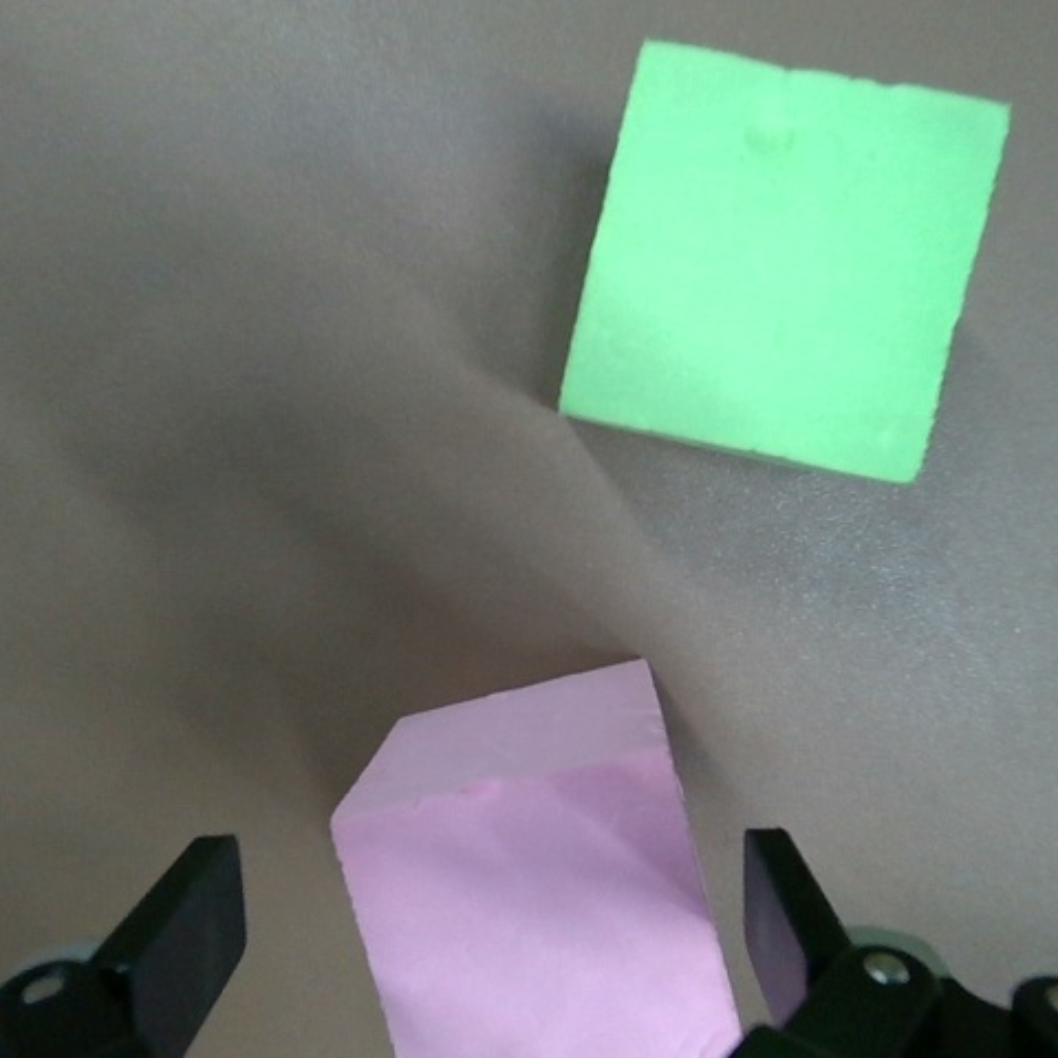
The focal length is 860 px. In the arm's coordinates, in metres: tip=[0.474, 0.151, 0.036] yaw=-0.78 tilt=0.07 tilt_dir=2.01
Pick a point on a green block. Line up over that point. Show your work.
Green block: pixel (790, 254)
Spot straight below the gripper: (495, 843)
Gap right in the picture ~ 0.050 m
Gap up in the picture ~ 0.106 m
Picture right, in the arm's axes = (cos(yaw), sin(yaw)) = (cos(-0.78), sin(-0.78)) = (0.711, -0.703)
Picture up, in the arm's axes = (-sin(yaw), cos(yaw)) = (0.703, 0.711)
Move = gap right * picture right + gap up * picture up = 0.050 * (0.711, -0.703) + 0.106 * (0.703, 0.711) = (0.110, 0.040) m
Target = tip + move = (0.474, 0.151) + (0.110, 0.040) = (0.584, 0.191) m
Distance to move = sqrt(0.110**2 + 0.040**2) = 0.117 m
Lined up to begin with (within 0.02 m)? 0.117 >= 0.02, so no
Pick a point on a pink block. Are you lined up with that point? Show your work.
Pink block: pixel (525, 882)
Spot straight below the gripper: (495, 843)
Gap right in the picture ~ 0.007 m
Gap up in the picture ~ 0.003 m
Picture right, in the arm's axes = (cos(yaw), sin(yaw)) = (cos(-0.78), sin(-0.78)) = (0.711, -0.703)
Picture up, in the arm's axes = (-sin(yaw), cos(yaw)) = (0.703, 0.711)
Move = gap right * picture right + gap up * picture up = 0.007 * (0.711, -0.703) + 0.003 * (0.703, 0.711) = (0.007, -0.003) m
Target = tip + move = (0.474, 0.151) + (0.007, -0.003) = (0.481, 0.148) m
Distance to move = sqrt(0.007**2 + (-0.003)**2) = 0.008 m
Lined up (within 0.02 m)? 0.008 < 0.02, so yes
